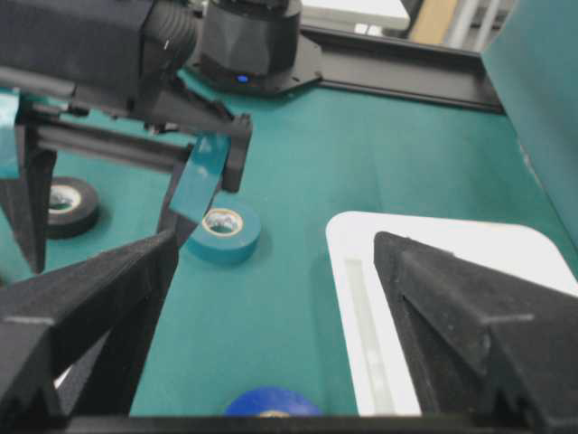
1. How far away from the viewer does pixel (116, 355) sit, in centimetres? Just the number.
12.5
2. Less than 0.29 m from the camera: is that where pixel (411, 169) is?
no
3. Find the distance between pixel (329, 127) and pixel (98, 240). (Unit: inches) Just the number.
12.7
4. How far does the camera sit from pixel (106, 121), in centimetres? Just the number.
63.6
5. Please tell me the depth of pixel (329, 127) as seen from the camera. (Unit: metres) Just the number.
0.705
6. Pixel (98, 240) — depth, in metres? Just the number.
0.496
